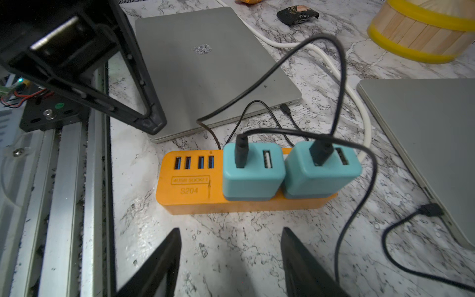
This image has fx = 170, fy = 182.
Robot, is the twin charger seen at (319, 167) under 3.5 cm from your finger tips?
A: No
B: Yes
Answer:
A
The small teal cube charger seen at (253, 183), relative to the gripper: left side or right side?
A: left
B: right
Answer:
B
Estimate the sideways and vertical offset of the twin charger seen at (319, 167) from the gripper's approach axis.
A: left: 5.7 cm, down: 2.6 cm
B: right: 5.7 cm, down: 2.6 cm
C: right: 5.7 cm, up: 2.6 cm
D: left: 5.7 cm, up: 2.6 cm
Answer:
C
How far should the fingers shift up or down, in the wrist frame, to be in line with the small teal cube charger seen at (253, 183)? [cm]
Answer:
up: 1.8 cm
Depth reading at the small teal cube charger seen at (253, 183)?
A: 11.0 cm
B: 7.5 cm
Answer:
A
